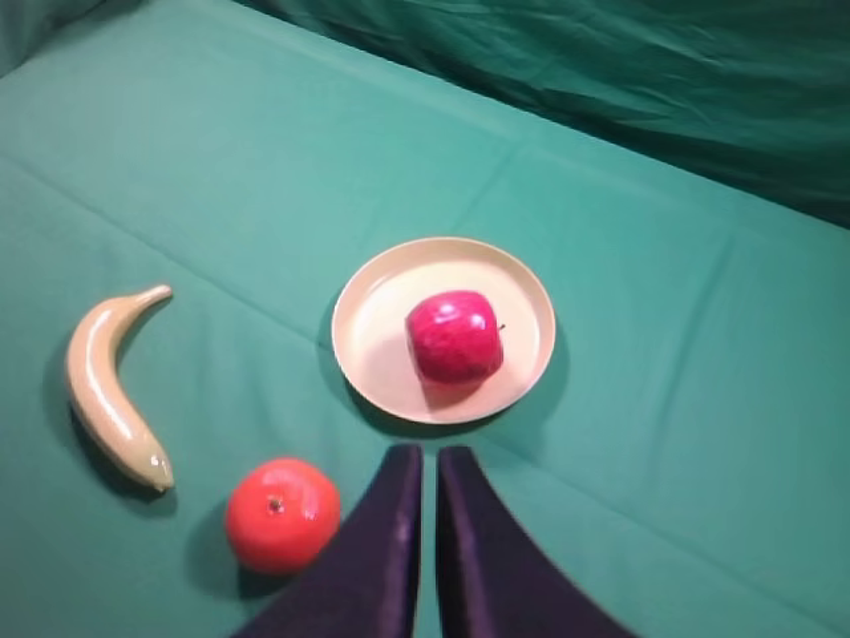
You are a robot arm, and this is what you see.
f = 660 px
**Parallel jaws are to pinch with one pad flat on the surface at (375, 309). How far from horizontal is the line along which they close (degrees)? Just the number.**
86

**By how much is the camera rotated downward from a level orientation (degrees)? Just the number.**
56

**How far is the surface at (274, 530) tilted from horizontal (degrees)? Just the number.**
19

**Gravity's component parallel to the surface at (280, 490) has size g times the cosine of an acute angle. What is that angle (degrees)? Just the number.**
86

